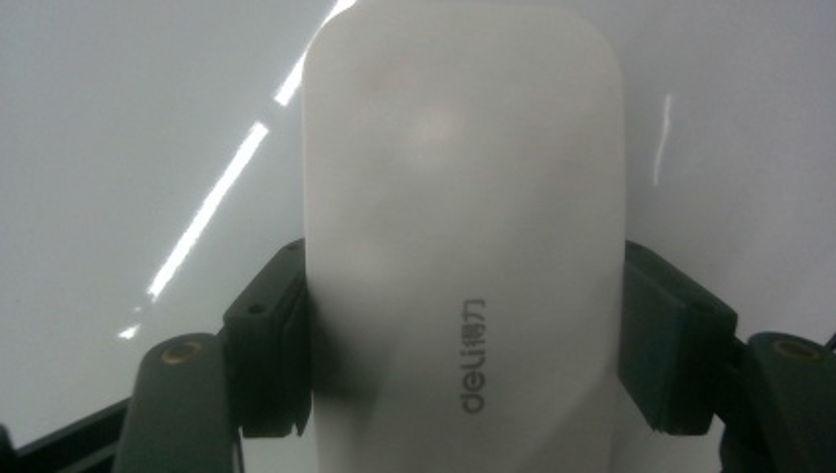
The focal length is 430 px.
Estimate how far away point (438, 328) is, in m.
0.079
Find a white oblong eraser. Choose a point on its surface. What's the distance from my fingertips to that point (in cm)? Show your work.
Where the fingertips would meet: pixel (454, 265), depth: about 11.4 cm
White oblong eraser: pixel (464, 245), depth: about 7.8 cm
Forward = object depth - fingertip depth = 7.8 - 11.4 = -3.6 cm
Right of the fingertips: about -0.1 cm
Down from the fingertips: about -0.6 cm
Distance = sqrt(forward^2 + right^2 + down^2) = sqrt((-3.6)^2 + (-0.1)^2 + (-0.6)^2) = 3.7 cm
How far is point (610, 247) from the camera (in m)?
0.079
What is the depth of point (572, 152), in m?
0.078
